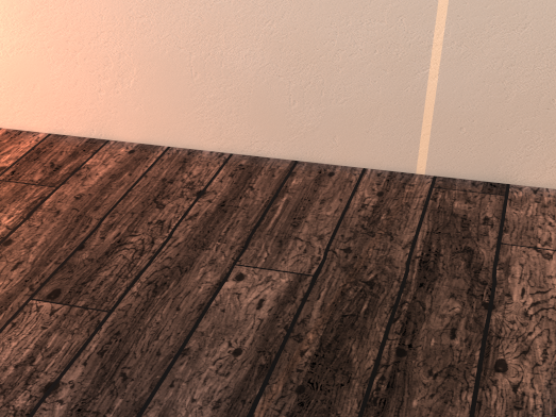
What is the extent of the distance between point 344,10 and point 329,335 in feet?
3.38

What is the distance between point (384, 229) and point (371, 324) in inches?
18.7

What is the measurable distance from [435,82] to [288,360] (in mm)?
1076

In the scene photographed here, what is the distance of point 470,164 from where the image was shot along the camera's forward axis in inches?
113

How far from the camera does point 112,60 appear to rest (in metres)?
2.98

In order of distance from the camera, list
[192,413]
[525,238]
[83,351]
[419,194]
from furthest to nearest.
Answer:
[419,194], [525,238], [83,351], [192,413]

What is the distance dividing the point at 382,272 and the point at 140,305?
0.61 metres

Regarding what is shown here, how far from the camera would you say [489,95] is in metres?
2.74

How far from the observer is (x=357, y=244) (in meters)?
2.51

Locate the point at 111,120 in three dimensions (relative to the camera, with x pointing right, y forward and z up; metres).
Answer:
(-0.55, 3.09, 0.29)

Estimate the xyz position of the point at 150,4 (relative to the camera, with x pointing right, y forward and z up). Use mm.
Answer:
(-382, 2859, 603)

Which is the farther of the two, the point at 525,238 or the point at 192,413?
the point at 525,238

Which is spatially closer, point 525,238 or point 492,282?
point 492,282

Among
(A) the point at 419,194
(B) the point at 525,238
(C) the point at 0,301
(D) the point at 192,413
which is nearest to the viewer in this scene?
(D) the point at 192,413

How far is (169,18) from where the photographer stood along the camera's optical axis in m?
2.87

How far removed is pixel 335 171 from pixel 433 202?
0.34 m

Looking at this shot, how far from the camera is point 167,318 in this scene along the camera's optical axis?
2.18 metres

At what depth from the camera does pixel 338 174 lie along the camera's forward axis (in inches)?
114

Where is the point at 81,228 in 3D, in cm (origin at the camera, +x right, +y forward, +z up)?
(-54, 257, -5)

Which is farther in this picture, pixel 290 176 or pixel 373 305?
pixel 290 176

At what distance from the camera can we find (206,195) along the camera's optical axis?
109 inches

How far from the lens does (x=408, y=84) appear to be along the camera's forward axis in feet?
9.13

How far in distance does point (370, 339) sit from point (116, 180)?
3.55 feet
